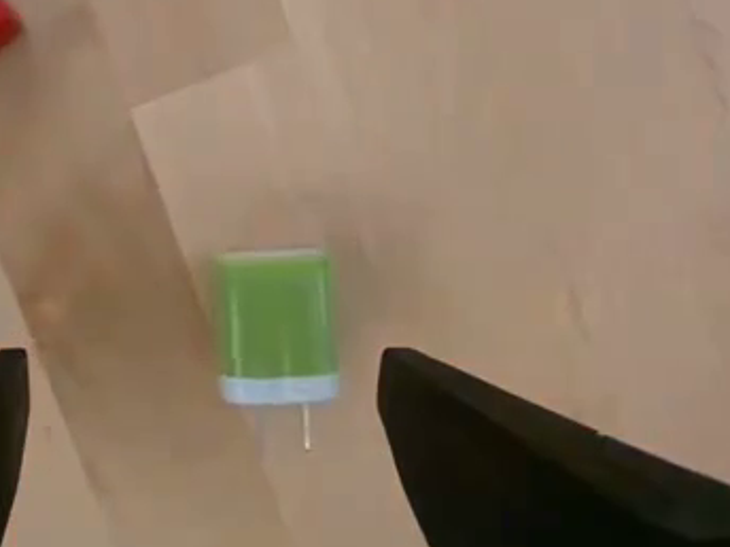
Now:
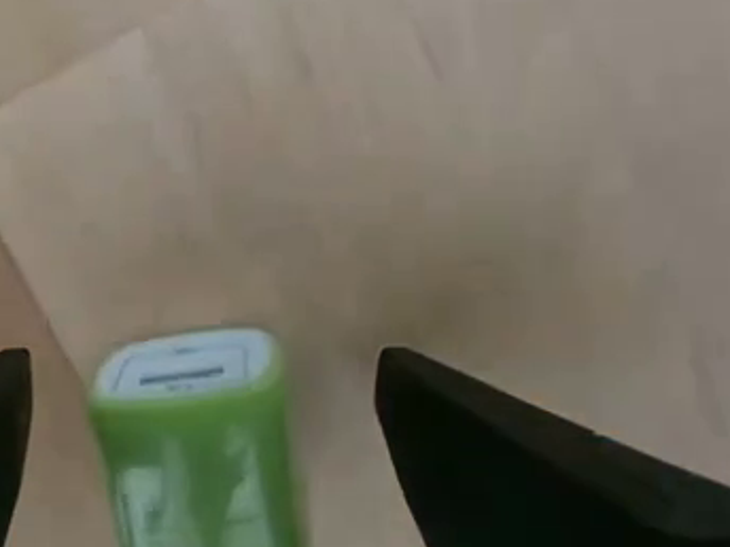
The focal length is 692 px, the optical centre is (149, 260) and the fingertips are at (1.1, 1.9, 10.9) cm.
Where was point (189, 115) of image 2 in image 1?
[282, 118]
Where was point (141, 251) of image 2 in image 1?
[243, 199]
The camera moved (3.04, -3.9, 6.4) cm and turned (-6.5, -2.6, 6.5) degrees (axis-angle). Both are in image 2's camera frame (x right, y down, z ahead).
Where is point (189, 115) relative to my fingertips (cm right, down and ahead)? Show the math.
Match in image 1: (282, 118)
Lens distortion: small
With the camera's turn undone = (282, 118) rotated by (6.5, 2.6, -6.5) degrees = (297, 15)
Parallax in x = 297 - 189 = 108 px
Pixels from centre = 297 - 149 = 148 px
Depth = (focal length * move right - pixels from centre * move ahead) / parallax = (692 * 3.04 - 148 * 6.4) / 108 = (2103.68 - 947.2) / 108 = 1156.48 / 108 = 10.7 cm
Right of the camera = (x - centre x) * depth / focal length = (189 - 149) * 10.7 / 692 = 0.6 cm
Down from the camera = (y - centre y) * depth / focal length = (115 - 260) * 10.7 / 692 = -2.2 cm
Offset = (right, down, depth) - fingertips = (0.6, -2.2, 10.7) - (1.1, 1.9, 10.9) = (-0.5, -4.1, -0.2) cm
If I closed now, would that point be between the fingertips? no
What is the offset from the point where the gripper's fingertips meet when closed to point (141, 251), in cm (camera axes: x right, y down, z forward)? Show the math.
Match in image 1: (243, 199)
Lens distortion: small
With the camera's turn undone = (243, 199) rotated by (6.5, 2.6, -6.5) degrees = (265, 106)
Parallax in y = 106 - 251 = -145 px
Pixels from centre = 106 - 260 = -154 px
Depth = (focal length * move down - pixels from centre * move ahead) / parallax = (692 * (-3.9) - (-154) * 6.4) / (-145) = (-2698.8 - (-985.6)) / (-145) = -1713.2 / (-145) = 11.8 cm
Right of the camera = (x - centre x) * depth / focal length = (141 - 149) * 11.8 / 692 = -0.1 cm
Down from the camera = (y - centre y) * depth / focal length = (251 - 260) * 11.8 / 692 = -0.2 cm
Offset = (right, down, depth) - fingertips = (-0.1, -0.2, 11.8) - (1.1, 1.9, 10.9) = (-1.2, -2.1, 0.9) cm
If I closed now, would that point be between the fingertips? no
